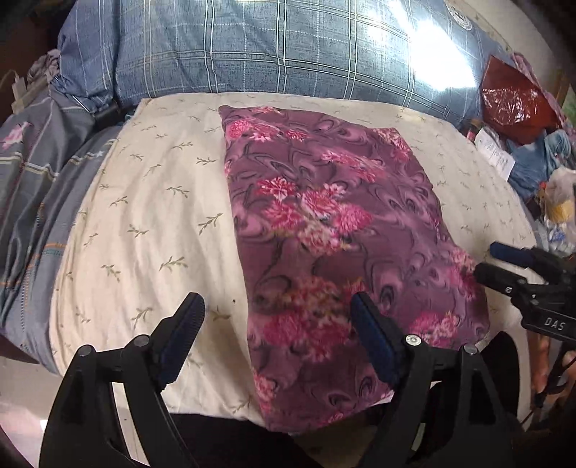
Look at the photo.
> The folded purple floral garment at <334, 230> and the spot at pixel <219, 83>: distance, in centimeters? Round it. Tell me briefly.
Just about 39 centimeters.
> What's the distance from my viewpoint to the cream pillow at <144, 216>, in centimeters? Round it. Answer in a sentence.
It's roughly 18 centimeters from the lens.
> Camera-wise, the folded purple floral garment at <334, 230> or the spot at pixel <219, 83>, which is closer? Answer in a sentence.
Pretty sure it's the folded purple floral garment at <334, 230>.
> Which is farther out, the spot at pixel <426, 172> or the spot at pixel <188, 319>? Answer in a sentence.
The more distant is the spot at pixel <426, 172>.
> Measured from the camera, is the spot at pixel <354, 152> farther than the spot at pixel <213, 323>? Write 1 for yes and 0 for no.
1
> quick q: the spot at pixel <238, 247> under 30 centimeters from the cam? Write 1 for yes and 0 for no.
1
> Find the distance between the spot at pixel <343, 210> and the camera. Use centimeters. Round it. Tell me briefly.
Maybe 15 centimeters.
